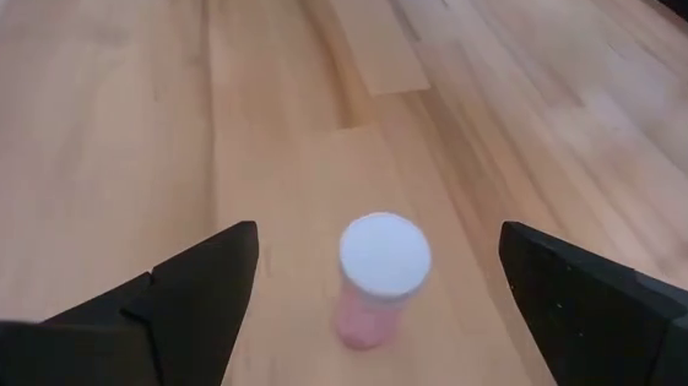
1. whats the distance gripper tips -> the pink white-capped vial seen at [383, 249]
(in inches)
The distance separating the pink white-capped vial seen at [383, 249] from the fingertips is 0.2 inches.
